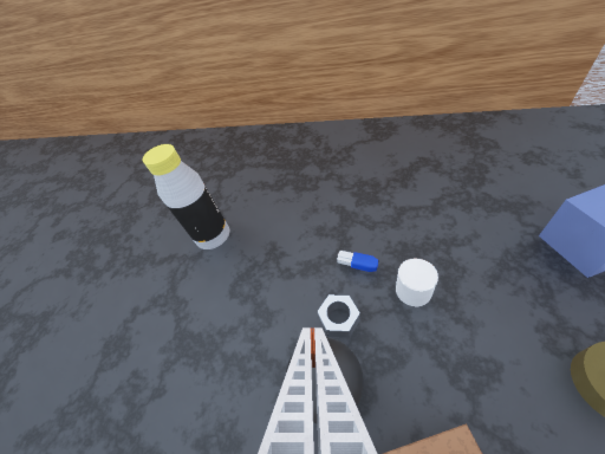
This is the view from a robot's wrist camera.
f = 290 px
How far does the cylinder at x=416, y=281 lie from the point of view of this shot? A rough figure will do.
Looks like 24 cm.
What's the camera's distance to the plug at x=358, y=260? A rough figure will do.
The plug at x=358, y=260 sits about 29 cm away.
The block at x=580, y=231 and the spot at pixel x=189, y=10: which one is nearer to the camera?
Closer: the block at x=580, y=231
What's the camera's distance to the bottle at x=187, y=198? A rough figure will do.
Looks like 29 cm.
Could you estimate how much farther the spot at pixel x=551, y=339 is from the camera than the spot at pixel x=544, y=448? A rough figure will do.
Something like 4 cm.
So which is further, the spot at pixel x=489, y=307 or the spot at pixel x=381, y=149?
The spot at pixel x=381, y=149, it's more distant.
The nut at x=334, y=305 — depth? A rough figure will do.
Depth: 27 cm.
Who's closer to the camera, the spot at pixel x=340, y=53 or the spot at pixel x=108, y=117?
the spot at pixel x=340, y=53
